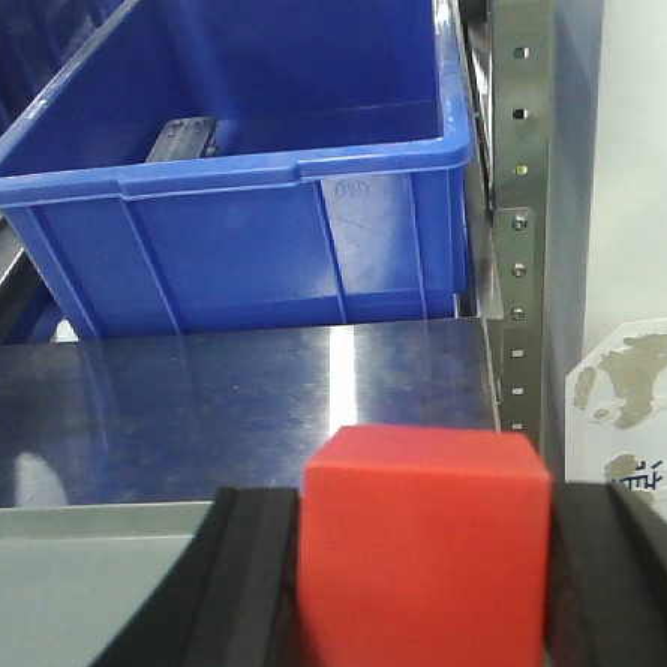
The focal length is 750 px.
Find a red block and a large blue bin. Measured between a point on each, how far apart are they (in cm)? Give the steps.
Red block: at (424, 520), depth ≈ 9.4 cm
Large blue bin: at (321, 218), depth ≈ 51.6 cm
Offset in the image plane ≈ 12.3 cm
Depth offset = 51.6 - 9.4 = 42.2 cm
Total distance = sqrt(offset in the image plane^2 + depth offset^2) = sqrt(12.3^2 + 42.2^2) = 44.0 cm
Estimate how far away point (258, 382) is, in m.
0.50
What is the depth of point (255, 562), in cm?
9.1
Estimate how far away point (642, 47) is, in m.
0.68
